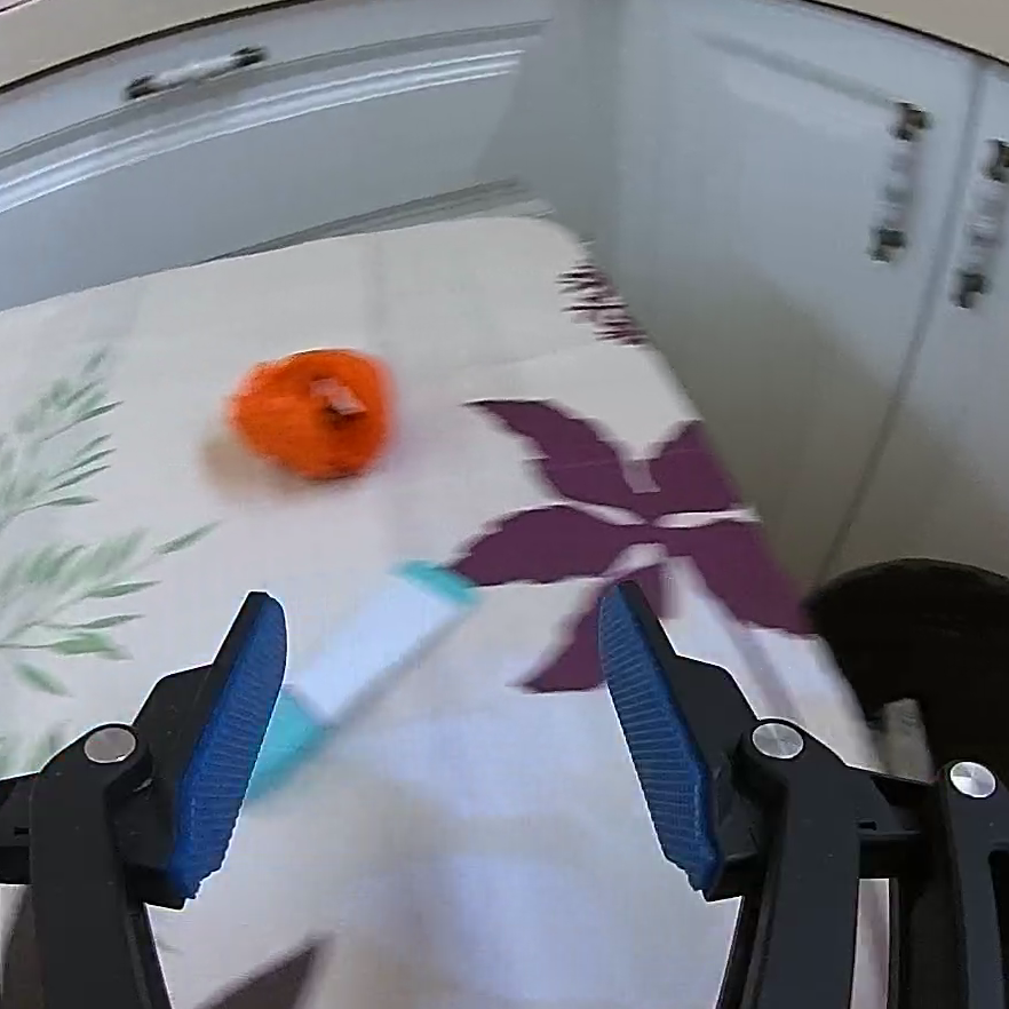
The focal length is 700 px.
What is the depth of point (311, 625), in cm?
19.0
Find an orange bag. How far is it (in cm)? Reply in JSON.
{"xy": [314, 410], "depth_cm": 21.3}
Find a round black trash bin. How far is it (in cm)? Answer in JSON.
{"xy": [1006, 683], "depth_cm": 34.4}
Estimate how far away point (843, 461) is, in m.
0.557
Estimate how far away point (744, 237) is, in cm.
58.8
